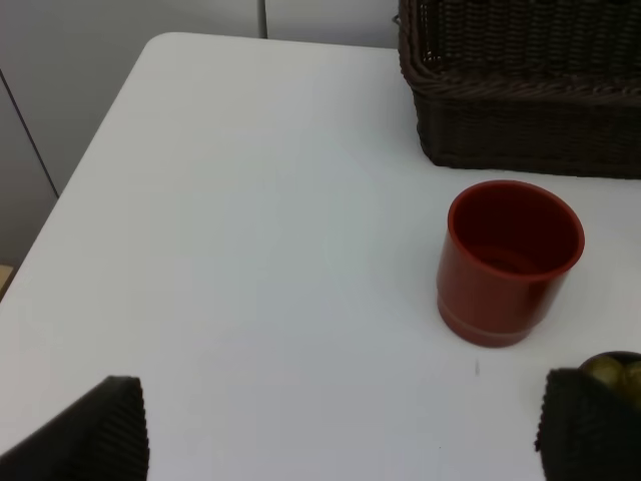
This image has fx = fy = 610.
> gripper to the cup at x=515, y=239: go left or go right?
right
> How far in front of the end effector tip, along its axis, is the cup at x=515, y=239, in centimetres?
28.7 cm
